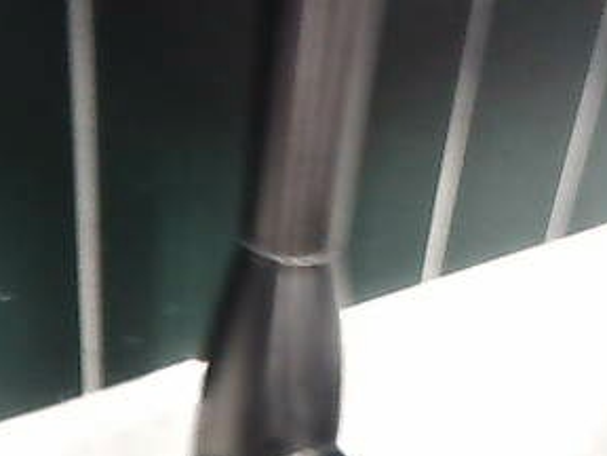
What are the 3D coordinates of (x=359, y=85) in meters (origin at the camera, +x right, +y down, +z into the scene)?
(0.012, -0.031, 0.214)

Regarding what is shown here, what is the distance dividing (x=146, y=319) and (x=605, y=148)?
23.6 cm

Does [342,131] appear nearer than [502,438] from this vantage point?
Yes

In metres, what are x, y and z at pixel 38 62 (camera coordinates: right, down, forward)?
(-0.070, -0.044, 0.258)

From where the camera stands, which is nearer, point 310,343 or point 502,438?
point 310,343

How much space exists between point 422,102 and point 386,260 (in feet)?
0.209

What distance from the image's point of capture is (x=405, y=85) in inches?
13.80

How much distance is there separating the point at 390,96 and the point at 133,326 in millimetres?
122

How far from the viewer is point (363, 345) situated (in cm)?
37.8

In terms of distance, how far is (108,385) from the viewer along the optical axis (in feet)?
1.039

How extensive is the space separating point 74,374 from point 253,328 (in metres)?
0.099

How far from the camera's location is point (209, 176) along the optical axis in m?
0.310

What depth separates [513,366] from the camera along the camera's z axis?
0.449m

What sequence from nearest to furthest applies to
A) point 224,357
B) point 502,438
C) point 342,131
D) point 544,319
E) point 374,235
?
point 342,131 < point 224,357 < point 374,235 < point 502,438 < point 544,319

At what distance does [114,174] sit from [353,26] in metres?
0.108

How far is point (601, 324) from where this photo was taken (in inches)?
19.22

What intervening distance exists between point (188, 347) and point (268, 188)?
0.421ft

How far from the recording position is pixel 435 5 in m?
0.344

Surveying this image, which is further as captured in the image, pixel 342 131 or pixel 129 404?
pixel 129 404

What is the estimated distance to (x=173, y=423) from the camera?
0.327m

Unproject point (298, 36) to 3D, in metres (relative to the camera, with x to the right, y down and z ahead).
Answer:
(-0.001, -0.039, 0.204)

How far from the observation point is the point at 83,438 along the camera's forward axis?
0.306 metres

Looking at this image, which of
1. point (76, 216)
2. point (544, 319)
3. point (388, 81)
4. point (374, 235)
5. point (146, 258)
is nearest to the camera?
point (76, 216)
